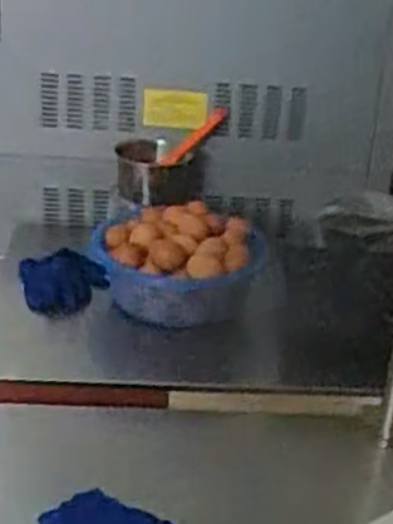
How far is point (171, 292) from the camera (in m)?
1.335
